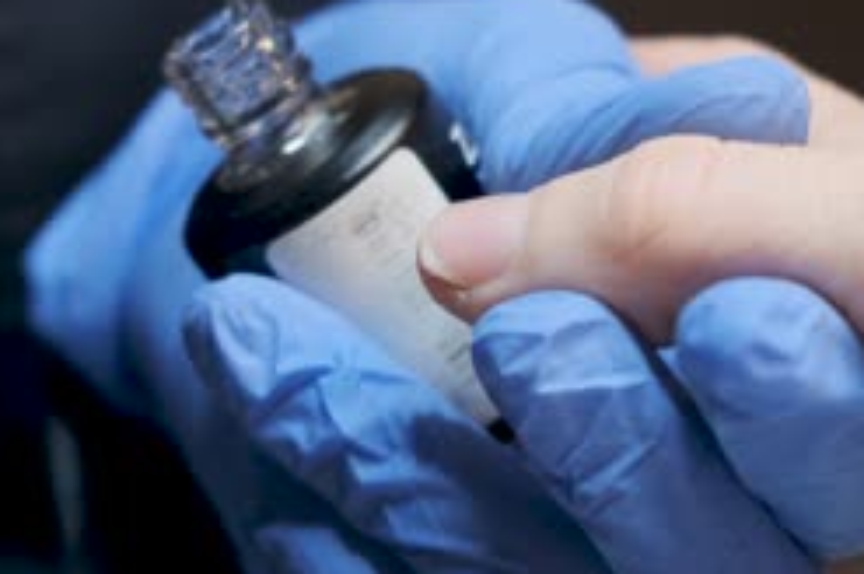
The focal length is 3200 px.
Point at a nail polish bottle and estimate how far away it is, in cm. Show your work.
Position in the image: (327, 187)
Opposite edges: (208, 22), (505, 428)
Apparent size = sqrt((505 - 208)^2 + (428 - 22)^2) = 503 px
True size ≈ 5.9 cm
Distance = focal length * true size / apparent size = 3200 * 5.9 / 503 = 37.5 cm
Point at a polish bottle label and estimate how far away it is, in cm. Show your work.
Position in the image: (386, 274)
Opposite edges: (341, 197), (480, 421)
Apparent size = sqrt((480 - 341)^2 + (421 - 197)^2) = 264 px
True size ≈ 3.1 cm
Distance = focal length * true size / apparent size = 3200 * 3.1 / 264 = 37.6 cm
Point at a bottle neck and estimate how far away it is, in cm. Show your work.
Position in the image: (246, 85)
Opposite edges: (215, 15), (281, 159)
Apparent size = sqrt((281 - 215)^2 + (159 - 15)^2) = 158 px
True size ≈ 1.9 cm
Distance = focal length * true size / apparent size = 3200 * 1.9 / 158 = 38.5 cm
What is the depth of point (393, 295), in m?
0.38
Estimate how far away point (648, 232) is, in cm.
34.5
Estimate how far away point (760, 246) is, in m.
0.34
